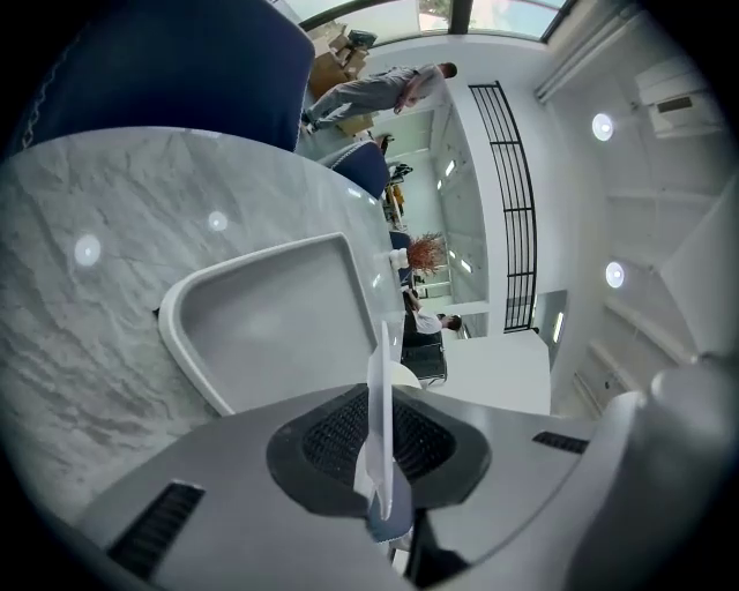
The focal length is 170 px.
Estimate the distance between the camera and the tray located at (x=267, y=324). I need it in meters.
0.13 metres

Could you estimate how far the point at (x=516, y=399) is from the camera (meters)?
2.29 metres

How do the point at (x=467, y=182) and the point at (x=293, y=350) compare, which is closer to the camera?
the point at (x=293, y=350)

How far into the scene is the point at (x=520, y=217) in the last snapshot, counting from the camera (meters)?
2.85 metres

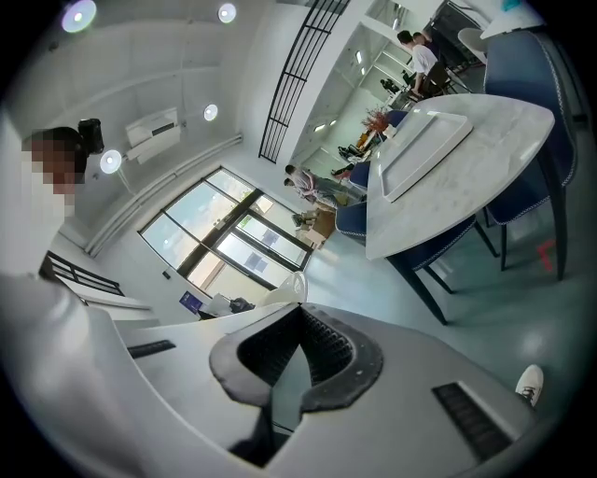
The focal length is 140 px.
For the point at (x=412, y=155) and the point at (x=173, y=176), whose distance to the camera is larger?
the point at (x=173, y=176)

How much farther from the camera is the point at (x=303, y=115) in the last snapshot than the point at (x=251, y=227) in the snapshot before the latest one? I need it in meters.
3.27 metres

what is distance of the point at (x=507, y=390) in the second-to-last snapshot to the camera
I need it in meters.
2.50 metres

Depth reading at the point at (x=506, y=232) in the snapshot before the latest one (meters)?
3.08 metres

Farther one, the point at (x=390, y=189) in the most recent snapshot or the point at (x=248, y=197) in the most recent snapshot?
the point at (x=248, y=197) in the most recent snapshot

